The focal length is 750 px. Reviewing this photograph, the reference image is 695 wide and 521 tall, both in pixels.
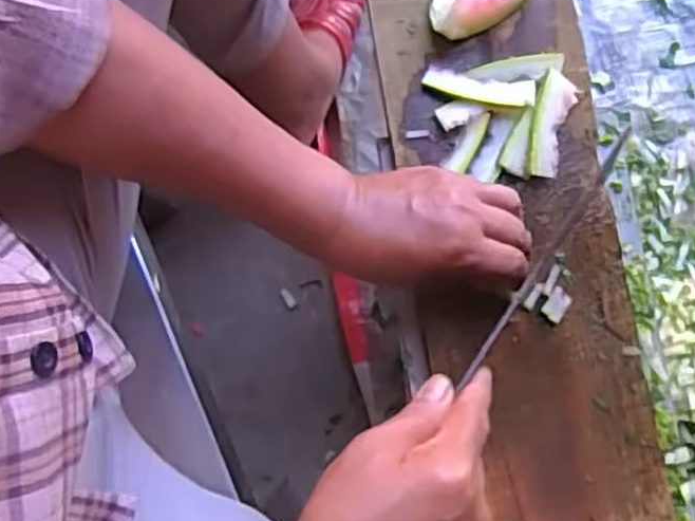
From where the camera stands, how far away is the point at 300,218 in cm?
42.8

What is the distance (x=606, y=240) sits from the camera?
1.704 ft

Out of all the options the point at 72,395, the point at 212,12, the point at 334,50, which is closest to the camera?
the point at 72,395

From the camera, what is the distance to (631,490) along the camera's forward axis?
50.5cm

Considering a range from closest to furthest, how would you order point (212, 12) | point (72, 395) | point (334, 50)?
point (72, 395) → point (212, 12) → point (334, 50)

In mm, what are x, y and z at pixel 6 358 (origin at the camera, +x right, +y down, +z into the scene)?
(-121, 34, 278)

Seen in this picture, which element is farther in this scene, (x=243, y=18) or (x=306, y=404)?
(x=306, y=404)

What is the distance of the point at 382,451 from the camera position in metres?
0.355

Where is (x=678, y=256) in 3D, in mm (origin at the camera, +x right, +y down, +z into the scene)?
(322, -6, 729)

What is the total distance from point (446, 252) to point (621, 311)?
0.154 meters

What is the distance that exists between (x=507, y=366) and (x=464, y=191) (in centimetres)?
13.1

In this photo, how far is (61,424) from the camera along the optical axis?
1.002 ft

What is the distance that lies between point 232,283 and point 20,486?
47.2cm

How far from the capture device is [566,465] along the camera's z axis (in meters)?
0.506

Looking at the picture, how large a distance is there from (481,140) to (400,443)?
0.243m

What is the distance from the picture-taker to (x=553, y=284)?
1.683ft

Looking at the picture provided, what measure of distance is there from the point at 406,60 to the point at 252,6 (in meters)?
0.114

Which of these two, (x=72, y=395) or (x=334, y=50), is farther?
(x=334, y=50)

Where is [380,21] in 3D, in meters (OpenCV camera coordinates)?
(0.025, -0.175, 0.533)

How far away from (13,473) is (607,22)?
68.5 centimetres

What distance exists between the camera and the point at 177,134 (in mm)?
371

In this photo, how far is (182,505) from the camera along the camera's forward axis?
46.5 cm
